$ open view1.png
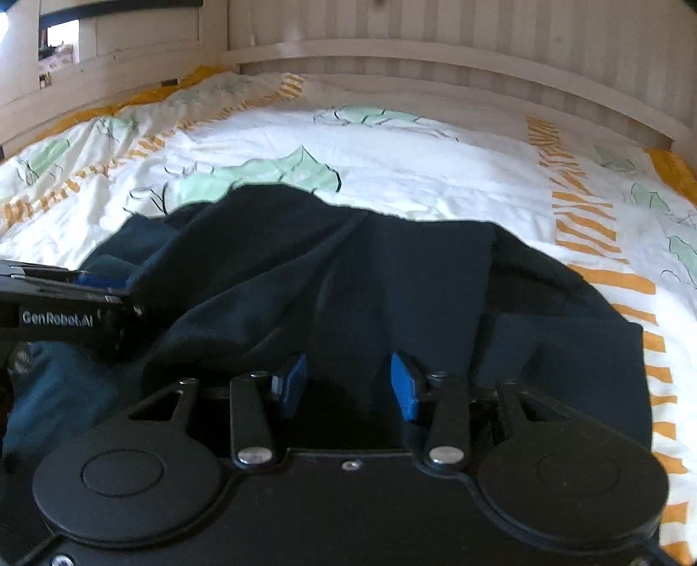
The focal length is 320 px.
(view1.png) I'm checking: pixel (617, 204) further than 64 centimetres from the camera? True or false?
False.
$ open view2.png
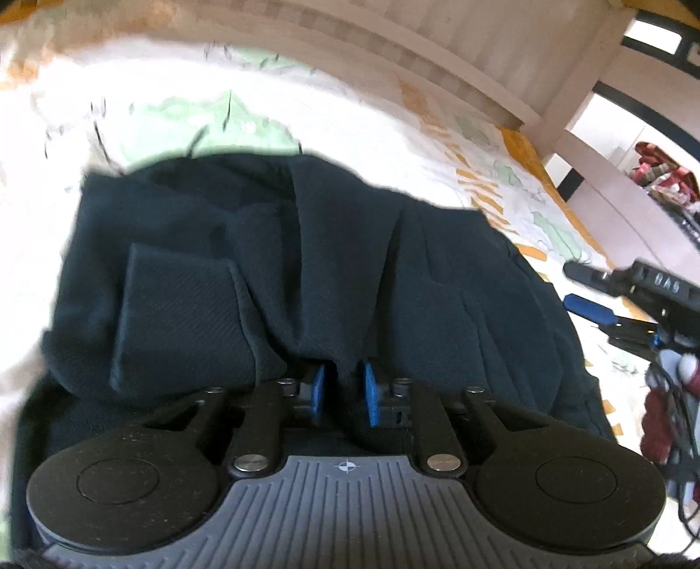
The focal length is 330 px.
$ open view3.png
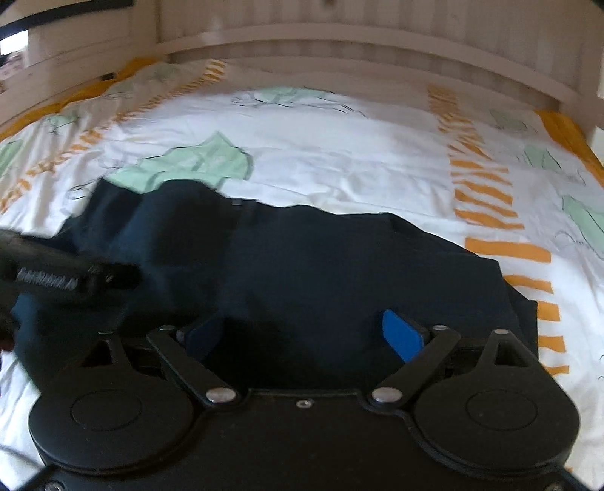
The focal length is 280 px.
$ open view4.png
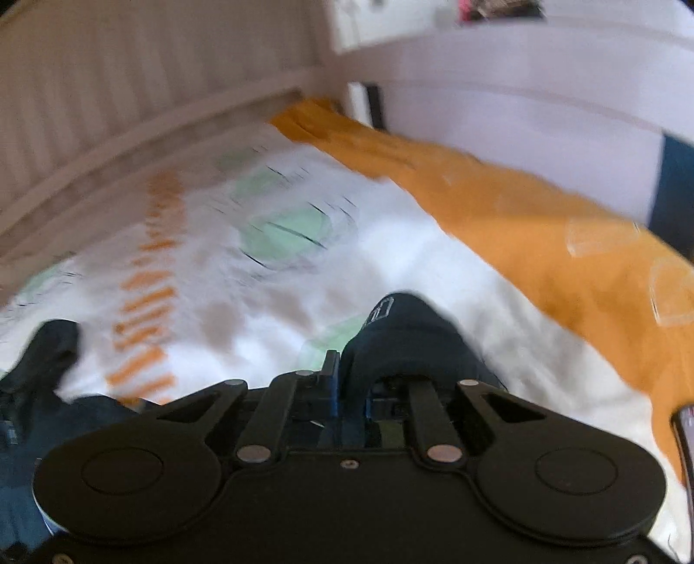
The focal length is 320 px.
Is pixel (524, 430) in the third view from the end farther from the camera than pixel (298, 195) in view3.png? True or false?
False.
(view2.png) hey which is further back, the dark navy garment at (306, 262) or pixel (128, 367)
The dark navy garment at (306, 262).
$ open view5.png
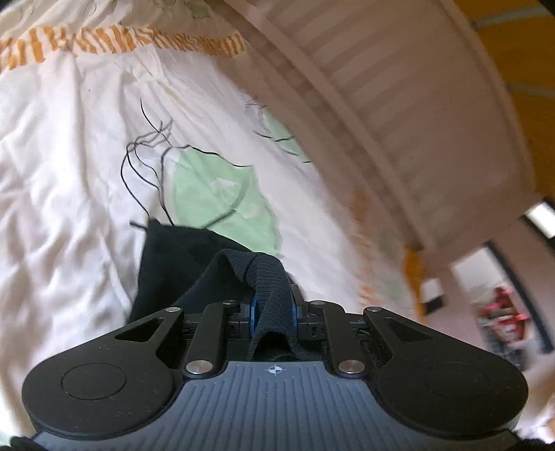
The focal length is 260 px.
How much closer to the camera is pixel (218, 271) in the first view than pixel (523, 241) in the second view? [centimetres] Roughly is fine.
22 centimetres.
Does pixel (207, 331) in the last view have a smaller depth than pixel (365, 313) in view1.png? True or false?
True.
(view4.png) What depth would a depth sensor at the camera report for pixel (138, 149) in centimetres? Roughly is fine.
~82 centimetres.
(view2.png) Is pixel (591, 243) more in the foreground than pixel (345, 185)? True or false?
False.
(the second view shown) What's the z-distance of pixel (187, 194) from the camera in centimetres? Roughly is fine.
~20 centimetres.
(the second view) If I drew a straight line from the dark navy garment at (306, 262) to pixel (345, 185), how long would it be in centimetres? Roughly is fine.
~9 centimetres.
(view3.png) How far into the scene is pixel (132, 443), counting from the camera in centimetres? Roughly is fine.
~4 centimetres.
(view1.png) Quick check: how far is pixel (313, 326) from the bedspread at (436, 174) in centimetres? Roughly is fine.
~35 centimetres.
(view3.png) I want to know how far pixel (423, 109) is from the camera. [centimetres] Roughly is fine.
~61 centimetres.
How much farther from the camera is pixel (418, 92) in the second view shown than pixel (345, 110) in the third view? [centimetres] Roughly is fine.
34 centimetres.
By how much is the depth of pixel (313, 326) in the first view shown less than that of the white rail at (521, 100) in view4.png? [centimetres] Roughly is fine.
19 centimetres.
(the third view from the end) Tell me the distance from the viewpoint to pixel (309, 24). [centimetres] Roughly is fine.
~79 centimetres.
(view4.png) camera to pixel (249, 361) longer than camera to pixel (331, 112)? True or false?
False.
